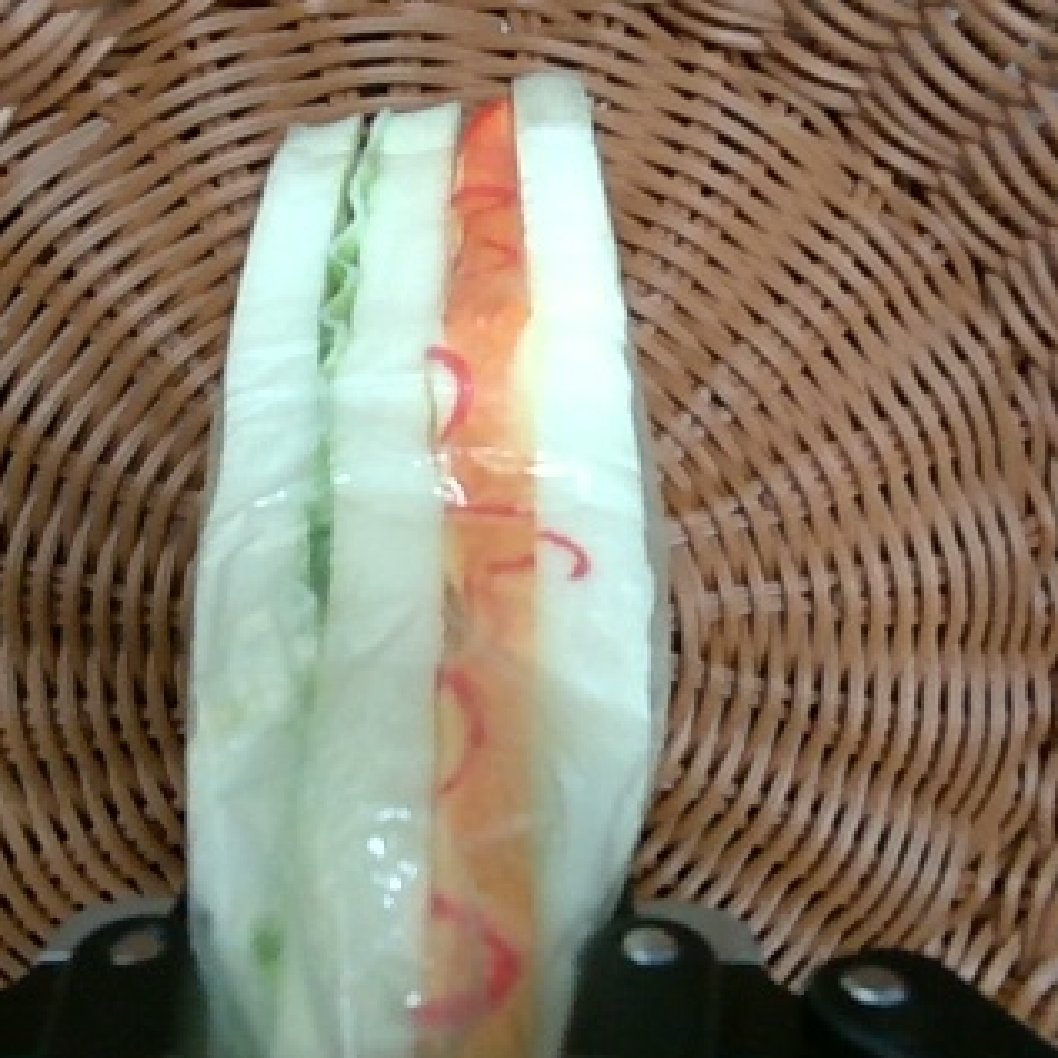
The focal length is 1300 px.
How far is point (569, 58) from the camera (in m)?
0.216
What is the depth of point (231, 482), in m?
0.137
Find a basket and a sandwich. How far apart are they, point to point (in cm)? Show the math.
Basket: at (1052, 448), depth: about 22.7 cm
Sandwich: at (425, 649), depth: about 12.5 cm
Gap in the image plane: about 10.4 cm
Depth gap = 22.7 - 12.5 = 10.2 cm
Distance = sqrt(gap in the image plane^2 + depth gap^2) = sqrt(10.4^2 + 10.2^2) = 14.6 cm
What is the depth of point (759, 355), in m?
0.221
